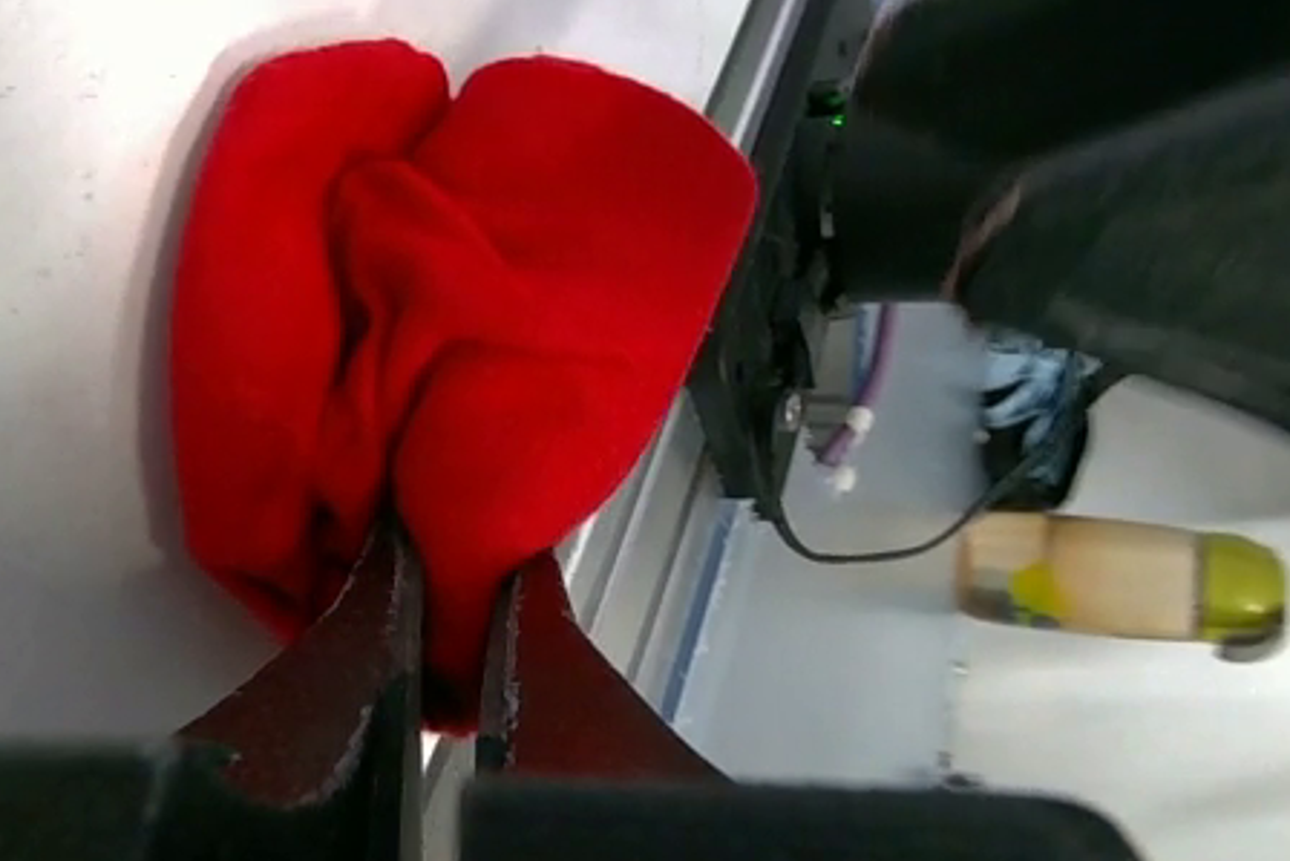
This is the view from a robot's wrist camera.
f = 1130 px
need width of the red fabric sock
I need it in m.
around 0.059m
